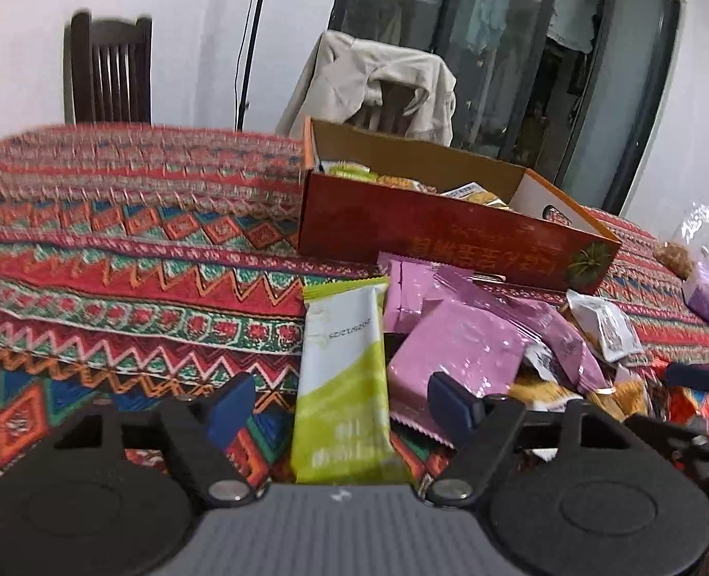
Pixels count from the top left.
What distance separates the green-and-white wafer packet near <341, 384> from the camera? Measure in inches.
=> 6.4 inches
Measure the straight-line distance from the green-and-white wafer packet near <341, 384> to the spot at pixel <511, 57>. Measure in inches.
=> 100.0 inches
Between the red cardboard box near <449, 240> and the spot at pixel <322, 49>, how far is it? Measure in inches.
=> 41.9 inches
Report the depth value at the red cardboard box near <449, 240>. Measure in inches.
=> 11.8 inches
I want to know how far the spot at pixel <440, 319> is from the camera. Measure in inches.
=> 8.1 inches
